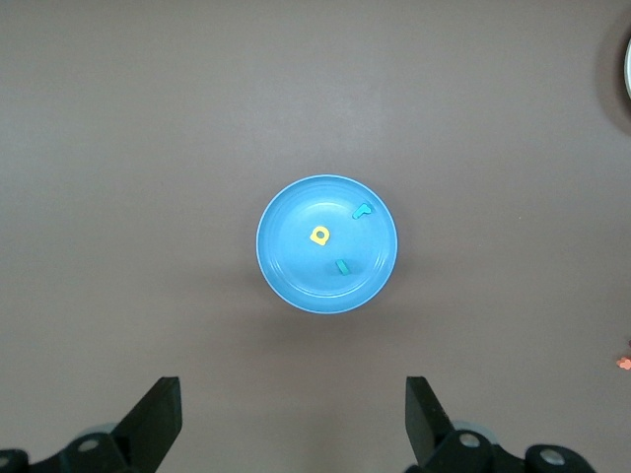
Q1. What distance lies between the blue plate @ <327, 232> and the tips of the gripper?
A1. 0.393 meters

